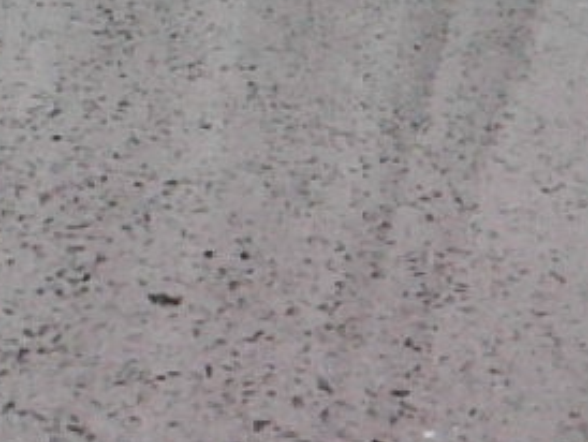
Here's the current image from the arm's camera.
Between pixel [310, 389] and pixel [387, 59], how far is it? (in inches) 5.4 inches
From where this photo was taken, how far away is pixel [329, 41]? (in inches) 11.8 inches
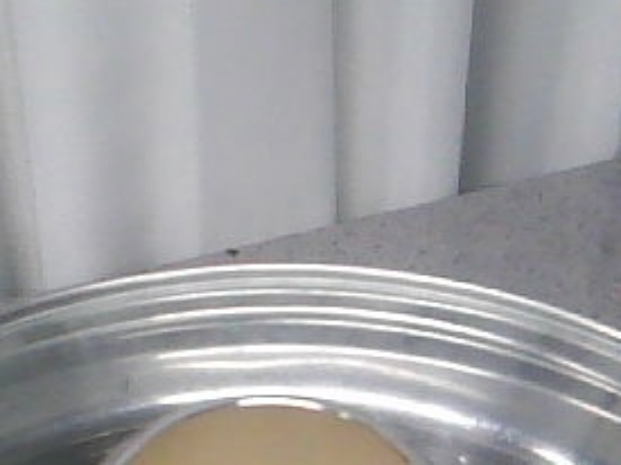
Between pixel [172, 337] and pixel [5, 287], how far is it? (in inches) 11.6 inches
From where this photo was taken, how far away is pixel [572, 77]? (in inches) 24.4 inches
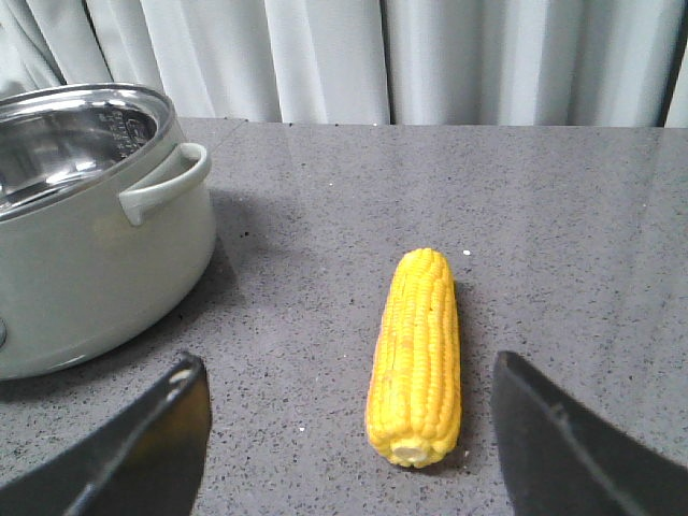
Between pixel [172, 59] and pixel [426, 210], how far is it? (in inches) 17.8 inches
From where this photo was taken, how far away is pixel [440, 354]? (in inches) 11.7 inches
